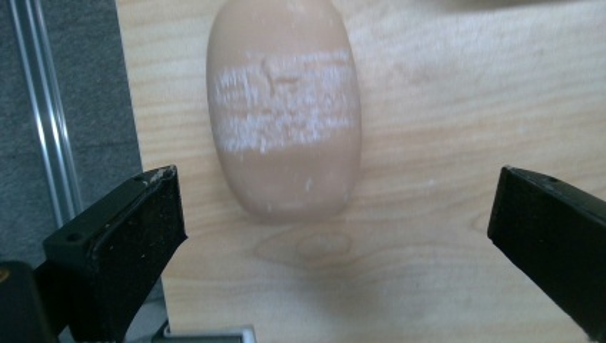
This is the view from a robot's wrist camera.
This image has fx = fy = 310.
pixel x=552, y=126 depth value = 0.128 m
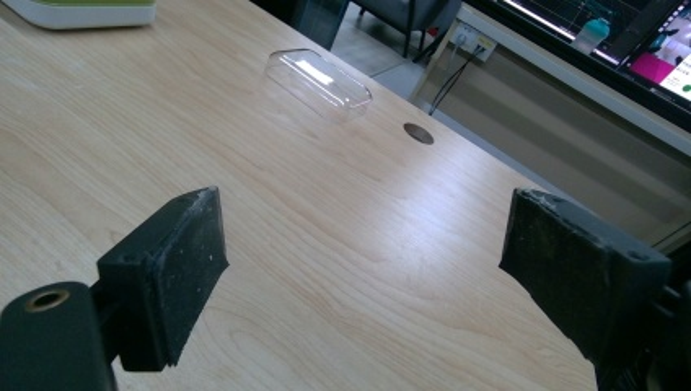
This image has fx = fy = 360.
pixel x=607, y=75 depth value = 1.229 m
